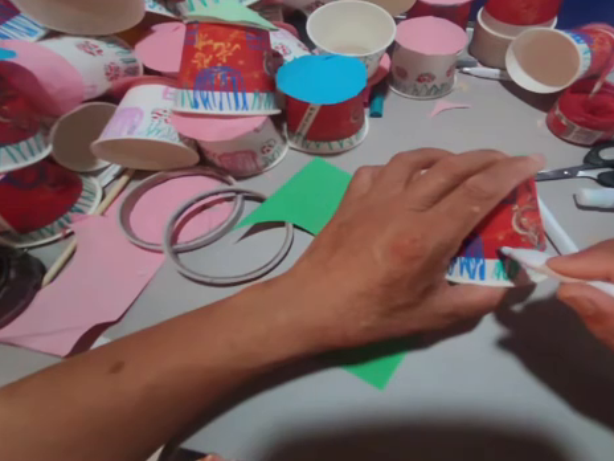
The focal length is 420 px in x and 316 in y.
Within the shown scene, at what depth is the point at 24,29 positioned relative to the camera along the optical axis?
0.291 metres

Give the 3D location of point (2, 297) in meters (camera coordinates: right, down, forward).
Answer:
(-0.171, 0.045, 0.302)

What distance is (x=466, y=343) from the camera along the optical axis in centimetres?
28.0

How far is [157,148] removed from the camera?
0.368 metres

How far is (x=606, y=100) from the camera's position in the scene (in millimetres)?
293

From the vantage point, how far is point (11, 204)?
29.8cm

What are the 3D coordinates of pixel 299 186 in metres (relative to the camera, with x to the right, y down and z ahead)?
(-0.005, -0.044, 0.322)

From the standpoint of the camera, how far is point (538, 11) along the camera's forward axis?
0.905ft

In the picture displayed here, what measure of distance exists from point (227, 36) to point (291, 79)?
54mm

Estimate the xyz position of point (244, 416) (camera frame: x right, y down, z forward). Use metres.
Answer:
(-0.030, 0.130, 0.287)

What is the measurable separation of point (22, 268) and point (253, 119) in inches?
7.40

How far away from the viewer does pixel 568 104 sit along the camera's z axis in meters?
0.298

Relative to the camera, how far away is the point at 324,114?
294 mm

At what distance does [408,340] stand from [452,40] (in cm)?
29.6

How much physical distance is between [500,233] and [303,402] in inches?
6.64

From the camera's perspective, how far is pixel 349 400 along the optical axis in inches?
11.04
